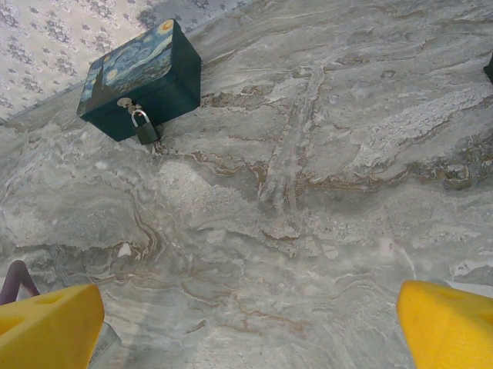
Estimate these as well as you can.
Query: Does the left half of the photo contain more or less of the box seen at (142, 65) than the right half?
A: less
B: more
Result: B
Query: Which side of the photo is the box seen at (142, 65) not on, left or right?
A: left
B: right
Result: B
